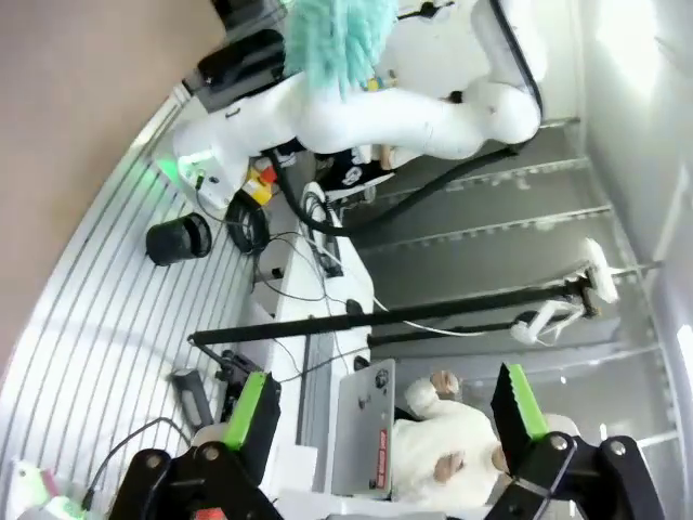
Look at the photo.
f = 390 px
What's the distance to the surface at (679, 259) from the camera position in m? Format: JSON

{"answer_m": 1.83}

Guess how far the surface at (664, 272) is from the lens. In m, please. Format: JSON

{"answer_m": 2.04}

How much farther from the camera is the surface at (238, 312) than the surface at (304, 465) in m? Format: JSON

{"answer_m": 0.15}

